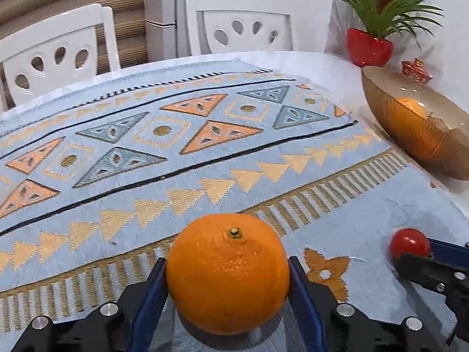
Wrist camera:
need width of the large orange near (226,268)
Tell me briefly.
Width-wise, the large orange near (226,268) comes in at 5.2 cm.

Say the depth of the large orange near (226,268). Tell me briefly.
The range from the camera to the large orange near (226,268) is 9.0 cm.

